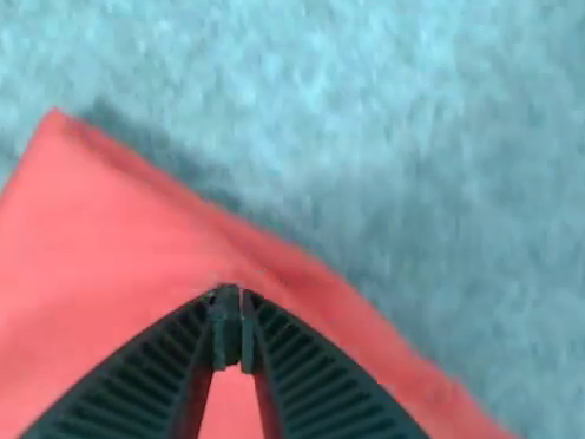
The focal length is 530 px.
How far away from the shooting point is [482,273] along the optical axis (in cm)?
15.9

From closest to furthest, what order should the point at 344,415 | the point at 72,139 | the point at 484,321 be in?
the point at 344,415, the point at 72,139, the point at 484,321

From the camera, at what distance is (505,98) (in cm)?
14.1

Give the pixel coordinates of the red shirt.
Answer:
[98, 272]

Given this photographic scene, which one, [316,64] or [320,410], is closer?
[320,410]

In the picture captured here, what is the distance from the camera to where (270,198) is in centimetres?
14.4

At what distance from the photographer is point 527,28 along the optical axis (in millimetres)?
135

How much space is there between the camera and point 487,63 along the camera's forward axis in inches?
5.41

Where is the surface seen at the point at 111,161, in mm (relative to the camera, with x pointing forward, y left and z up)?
(129, 44, 14)

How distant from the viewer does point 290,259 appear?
14.3 centimetres

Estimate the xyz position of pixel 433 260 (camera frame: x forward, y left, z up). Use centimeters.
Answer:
(15.6, -4.1, -1.2)

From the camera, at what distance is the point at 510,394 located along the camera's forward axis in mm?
175

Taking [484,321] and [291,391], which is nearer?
[291,391]

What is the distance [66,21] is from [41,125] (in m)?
0.03

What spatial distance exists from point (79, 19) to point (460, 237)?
4.54 inches

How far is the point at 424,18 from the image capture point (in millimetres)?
132

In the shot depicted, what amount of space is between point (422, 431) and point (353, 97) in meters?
0.08
